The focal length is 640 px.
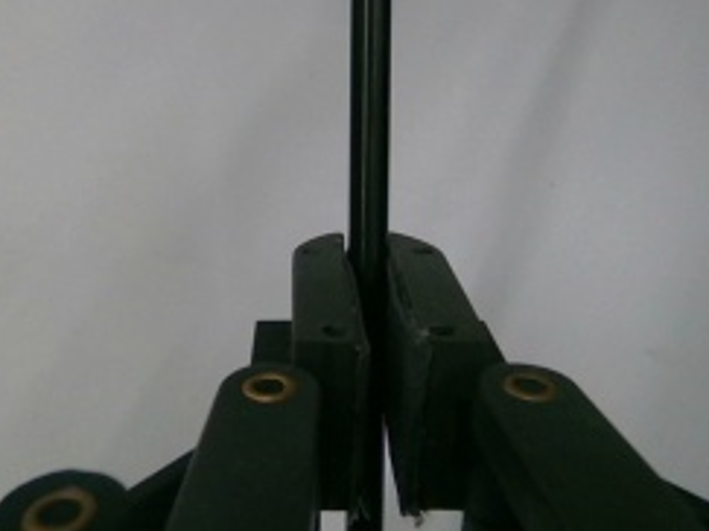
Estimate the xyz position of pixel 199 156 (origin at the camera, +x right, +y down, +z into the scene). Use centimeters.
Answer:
(-5.1, -3.6, 20.4)

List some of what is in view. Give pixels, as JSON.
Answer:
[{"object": "dark shaft", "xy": [369, 77]}]

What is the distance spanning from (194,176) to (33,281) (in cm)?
6.0

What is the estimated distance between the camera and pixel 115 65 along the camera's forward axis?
0.746 ft

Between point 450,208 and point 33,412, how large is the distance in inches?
5.20

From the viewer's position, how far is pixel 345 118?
203mm

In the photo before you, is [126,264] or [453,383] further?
[126,264]

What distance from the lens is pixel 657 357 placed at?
0.16m

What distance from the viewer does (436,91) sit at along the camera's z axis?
0.20 metres

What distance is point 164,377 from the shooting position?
0.566ft

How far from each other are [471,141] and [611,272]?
55 millimetres

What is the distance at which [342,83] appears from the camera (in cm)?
21.0

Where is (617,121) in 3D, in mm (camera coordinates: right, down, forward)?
(76, -42, 190)

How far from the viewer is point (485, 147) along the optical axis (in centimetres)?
19.2

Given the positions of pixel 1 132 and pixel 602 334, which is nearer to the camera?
pixel 602 334

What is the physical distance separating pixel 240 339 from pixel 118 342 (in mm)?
37

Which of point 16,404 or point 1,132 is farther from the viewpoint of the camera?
point 1,132

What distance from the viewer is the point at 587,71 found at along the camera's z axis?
0.20 m
